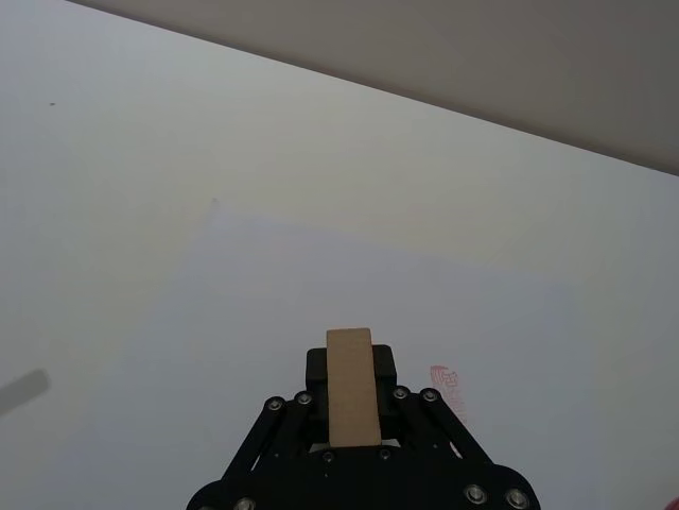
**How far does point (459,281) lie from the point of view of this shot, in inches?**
about 9.6 in

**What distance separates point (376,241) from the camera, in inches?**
about 10.0 in

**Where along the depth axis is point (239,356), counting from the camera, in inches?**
about 8.4 in

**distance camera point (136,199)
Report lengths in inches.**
about 10.2 in

